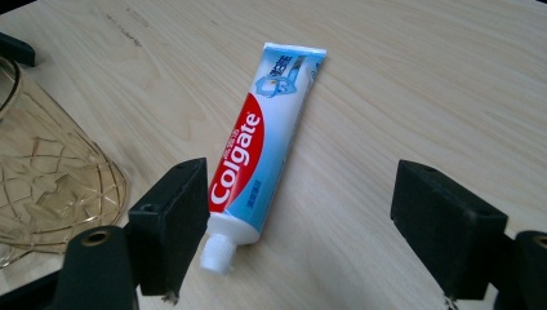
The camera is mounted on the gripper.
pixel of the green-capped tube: no green-capped tube visible
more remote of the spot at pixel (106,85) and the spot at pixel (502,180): the spot at pixel (106,85)
